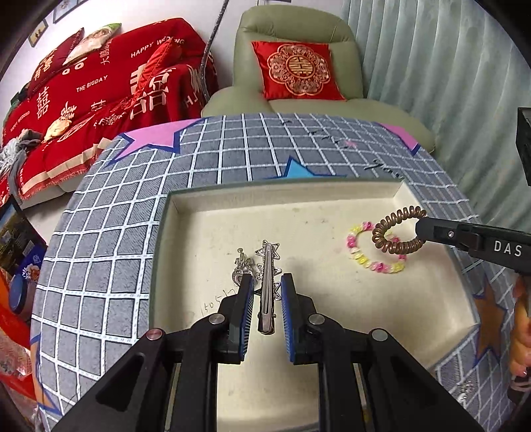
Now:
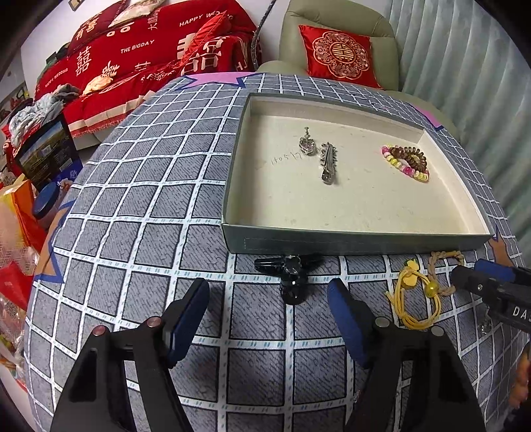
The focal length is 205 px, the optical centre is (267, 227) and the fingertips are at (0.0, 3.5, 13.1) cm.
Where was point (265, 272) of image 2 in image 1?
out of view
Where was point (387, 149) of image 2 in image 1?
[354, 240]
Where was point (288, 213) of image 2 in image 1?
[225, 382]
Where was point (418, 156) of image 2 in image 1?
[392, 227]
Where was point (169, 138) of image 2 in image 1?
[98, 262]
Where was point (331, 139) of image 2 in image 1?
[279, 239]
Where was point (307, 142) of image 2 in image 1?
[242, 270]
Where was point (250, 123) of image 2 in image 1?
[176, 233]
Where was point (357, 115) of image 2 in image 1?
[315, 189]
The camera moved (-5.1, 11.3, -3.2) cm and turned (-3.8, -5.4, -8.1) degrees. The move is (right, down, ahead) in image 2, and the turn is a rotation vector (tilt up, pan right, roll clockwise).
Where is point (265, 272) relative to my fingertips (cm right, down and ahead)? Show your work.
Same point in image 1: out of view, so can't triangulate
Depth by eye ≈ 13.2 cm
Right of the camera = (x − centre x) × depth ÷ focal length = (265 − 267) × 13.2 ÷ 205 = -0.1 cm
Down from the camera = (y − centre y) × depth ÷ focal length = (272 − 227) × 13.2 ÷ 205 = 2.9 cm
Offset = (right, down, depth) − fingertips = (-0.1, 2.9, 13.2) − (0.0, 3.5, 13.1) = (-0.1, -0.6, 0.1) cm
If I closed now, would that point be between the fingertips? yes
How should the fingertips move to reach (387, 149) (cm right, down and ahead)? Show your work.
Same point in image 1: (354, 240)
Lens distortion: too large to triangulate
Depth by eye ≈ 21.2 cm
Right of the camera ≈ 15.1 cm
Down from the camera ≈ -9.8 cm
Offset = (right, down, depth) − fingertips = (15.1, -9.8, 21.2) − (0.0, 3.5, 13.1) = (15.1, -13.3, 8.1) cm
If I closed now, would that point be between the fingertips? no
